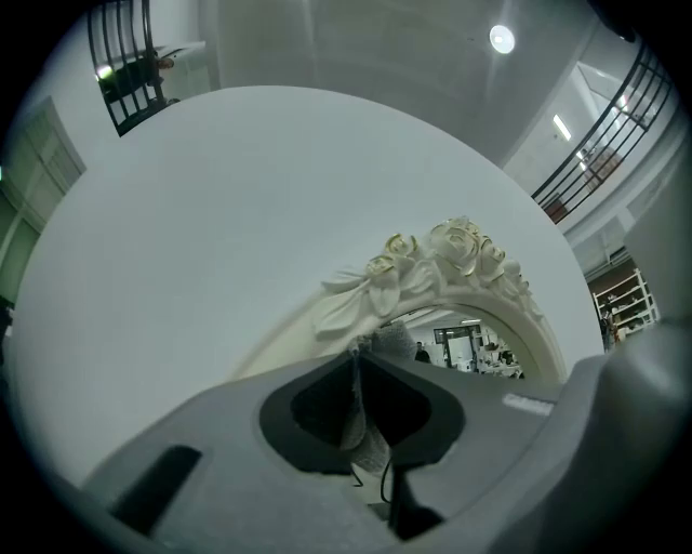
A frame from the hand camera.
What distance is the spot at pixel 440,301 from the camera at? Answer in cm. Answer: 14
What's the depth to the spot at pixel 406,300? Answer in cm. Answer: 12
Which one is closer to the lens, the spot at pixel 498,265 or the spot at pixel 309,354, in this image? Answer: spot at pixel 309,354
